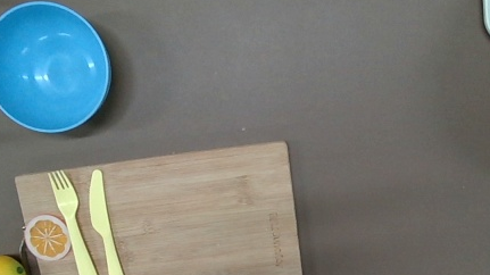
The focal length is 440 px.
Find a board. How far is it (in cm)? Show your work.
Pixel: (166, 247)
Edge pixels: (38, 265), (297, 234)
Size in the image = √((297 - 38)² + (265 - 234)²) = 261 px
True size ≈ 32.6 cm
Distance from the camera = focal length × true size / size in the image = 440 × 32.6 / 261 = 55.0 cm
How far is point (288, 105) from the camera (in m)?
0.523
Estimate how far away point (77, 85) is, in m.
0.511
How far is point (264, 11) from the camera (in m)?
0.505
